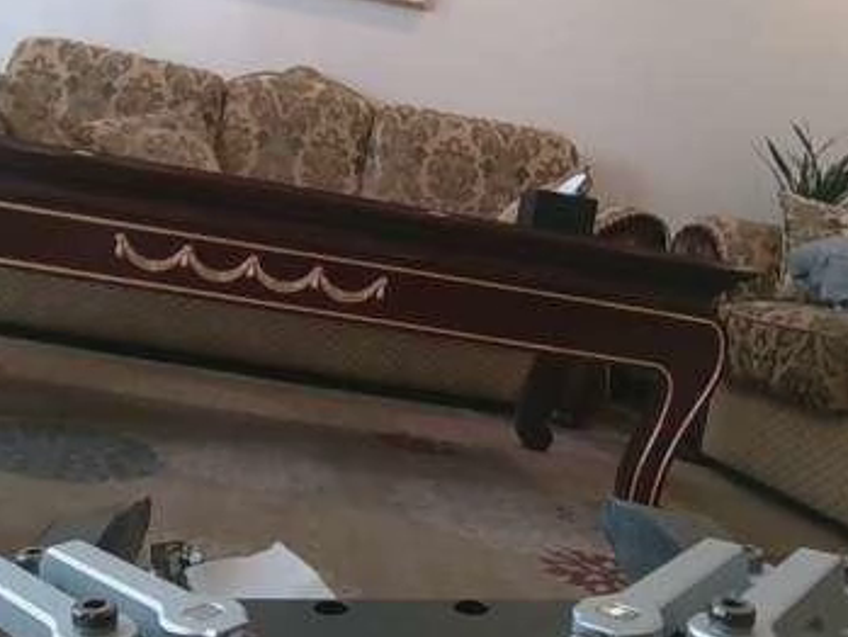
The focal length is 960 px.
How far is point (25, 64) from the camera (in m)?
3.243
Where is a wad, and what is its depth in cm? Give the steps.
Pixel: (258, 570)
Edges: (190, 571), (314, 571)
Size in pixels = 314 - 190 = 124 px
True size: about 13.9 cm
Depth = focal length * true size / size in pixels = 960 * 13.9 / 124 = 107.6 cm
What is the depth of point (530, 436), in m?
2.377
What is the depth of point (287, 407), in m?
2.365
